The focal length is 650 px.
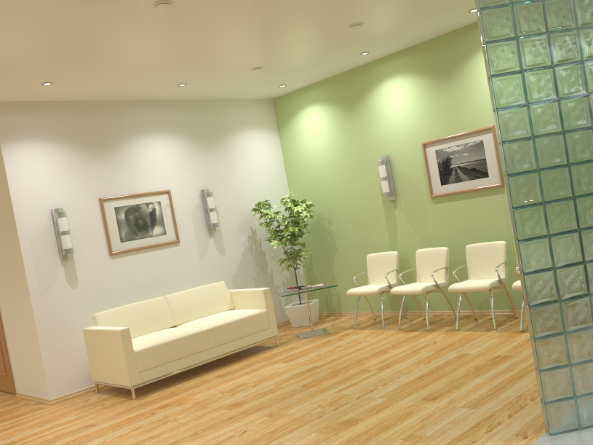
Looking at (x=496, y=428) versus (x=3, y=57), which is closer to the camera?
(x=496, y=428)

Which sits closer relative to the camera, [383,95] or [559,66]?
[559,66]

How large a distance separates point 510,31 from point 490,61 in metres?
0.22

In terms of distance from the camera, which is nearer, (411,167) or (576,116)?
(576,116)

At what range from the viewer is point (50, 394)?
23.2ft

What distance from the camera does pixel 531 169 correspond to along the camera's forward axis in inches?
152

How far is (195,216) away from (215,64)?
2292 millimetres

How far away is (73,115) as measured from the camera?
7.61 metres

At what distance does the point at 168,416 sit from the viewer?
5.76m

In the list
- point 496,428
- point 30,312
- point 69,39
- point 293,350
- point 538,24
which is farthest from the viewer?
point 293,350

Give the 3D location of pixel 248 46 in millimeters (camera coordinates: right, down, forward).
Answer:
(-488, -1790, 6608)

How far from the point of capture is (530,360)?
5511mm

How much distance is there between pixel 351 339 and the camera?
764cm

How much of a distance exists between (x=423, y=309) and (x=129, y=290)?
12.2 feet

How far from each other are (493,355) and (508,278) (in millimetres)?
1748

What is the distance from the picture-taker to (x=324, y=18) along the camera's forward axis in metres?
6.12

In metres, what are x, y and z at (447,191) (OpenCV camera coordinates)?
(1.83, -0.37, 7.85)

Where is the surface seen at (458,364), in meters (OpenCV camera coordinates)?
(1.46, 1.28, 5.79)

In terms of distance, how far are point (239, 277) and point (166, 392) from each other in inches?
103

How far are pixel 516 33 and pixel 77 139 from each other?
5399mm

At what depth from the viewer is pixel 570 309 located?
3900 millimetres

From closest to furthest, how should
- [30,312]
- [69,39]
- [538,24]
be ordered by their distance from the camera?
1. [538,24]
2. [69,39]
3. [30,312]

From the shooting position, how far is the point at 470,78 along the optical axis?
743 cm
